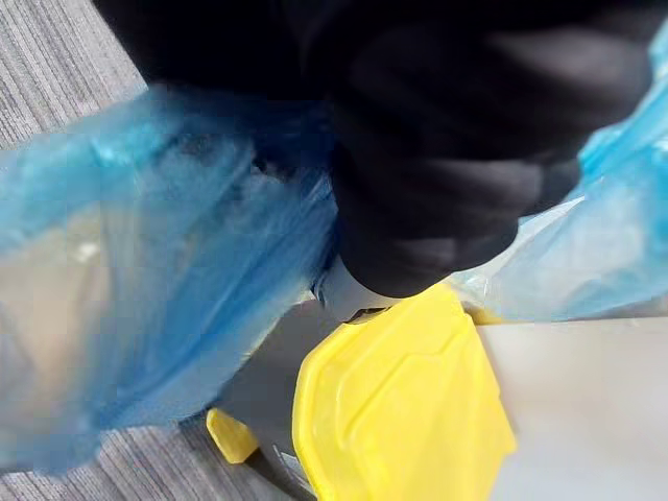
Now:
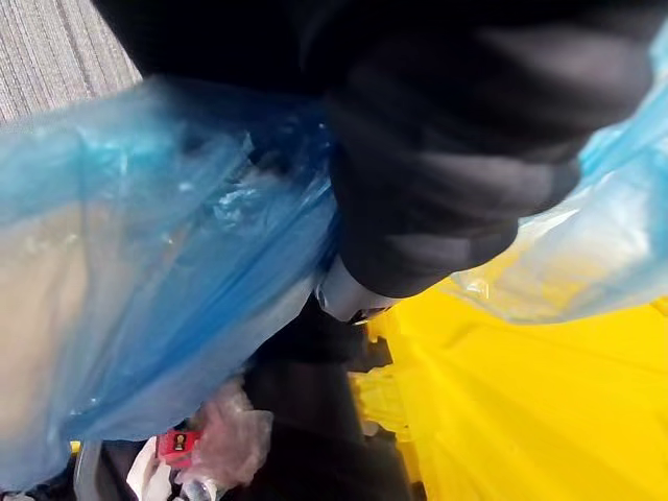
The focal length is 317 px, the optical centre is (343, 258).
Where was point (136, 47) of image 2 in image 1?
on the gripper
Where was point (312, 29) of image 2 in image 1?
on the gripper
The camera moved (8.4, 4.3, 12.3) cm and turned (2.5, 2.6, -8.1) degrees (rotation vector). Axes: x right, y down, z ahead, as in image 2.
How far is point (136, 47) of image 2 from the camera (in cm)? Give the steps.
Same point in image 1: it moves with the camera, so can't triangulate
Estimated depth ≈ 8.8 cm
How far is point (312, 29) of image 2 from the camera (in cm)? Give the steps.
Same point in image 1: it moves with the camera, so can't triangulate
Estimated depth ≈ 5.2 cm
